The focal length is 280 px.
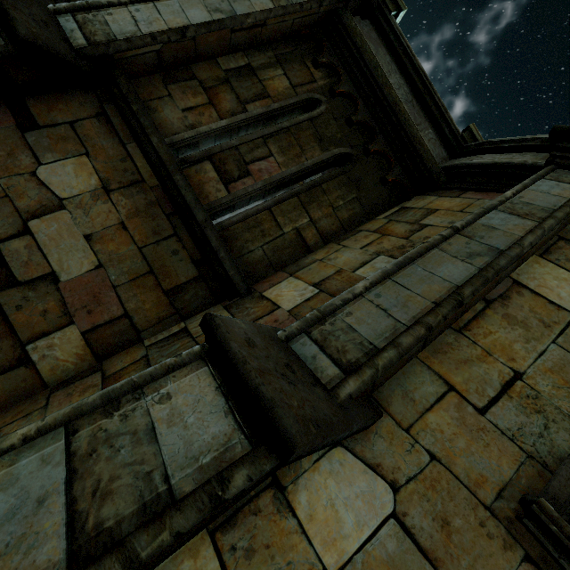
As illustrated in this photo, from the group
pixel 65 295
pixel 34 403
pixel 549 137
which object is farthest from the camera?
pixel 549 137

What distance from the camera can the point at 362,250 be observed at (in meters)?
3.52

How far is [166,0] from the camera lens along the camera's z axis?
3.48m

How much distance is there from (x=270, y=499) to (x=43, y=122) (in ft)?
14.0

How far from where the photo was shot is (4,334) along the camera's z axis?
2.67 metres

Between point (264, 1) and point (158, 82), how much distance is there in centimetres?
185

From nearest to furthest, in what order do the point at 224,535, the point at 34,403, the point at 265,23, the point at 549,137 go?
the point at 224,535 < the point at 34,403 < the point at 549,137 < the point at 265,23

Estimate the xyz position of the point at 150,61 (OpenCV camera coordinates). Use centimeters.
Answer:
(-167, -279, 355)

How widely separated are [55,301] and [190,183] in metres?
1.90

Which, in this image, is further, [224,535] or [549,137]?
[549,137]

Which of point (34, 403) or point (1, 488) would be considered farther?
point (34, 403)

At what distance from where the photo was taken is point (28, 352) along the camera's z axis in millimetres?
2699

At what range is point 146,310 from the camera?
313 cm

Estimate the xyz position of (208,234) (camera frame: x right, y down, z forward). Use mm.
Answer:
(-905, -598, 3387)

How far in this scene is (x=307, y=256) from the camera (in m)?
3.89

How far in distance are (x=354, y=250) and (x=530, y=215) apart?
1.73 m

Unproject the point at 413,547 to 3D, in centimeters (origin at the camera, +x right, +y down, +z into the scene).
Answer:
(67, 137, 149)

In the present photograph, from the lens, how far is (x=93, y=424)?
152 cm

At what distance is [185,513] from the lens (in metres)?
1.17

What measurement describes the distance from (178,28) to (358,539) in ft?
16.7

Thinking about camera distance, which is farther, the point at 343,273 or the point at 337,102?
the point at 337,102

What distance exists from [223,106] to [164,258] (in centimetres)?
233

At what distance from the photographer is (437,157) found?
15.7ft
